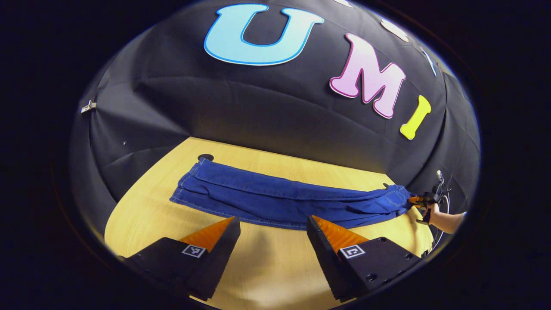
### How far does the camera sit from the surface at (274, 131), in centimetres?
47.5

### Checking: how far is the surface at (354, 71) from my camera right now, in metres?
0.289

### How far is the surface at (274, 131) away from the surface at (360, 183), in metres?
0.436

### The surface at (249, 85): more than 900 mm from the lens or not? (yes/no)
No

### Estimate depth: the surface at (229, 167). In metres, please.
0.408

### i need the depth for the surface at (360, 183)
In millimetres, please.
506

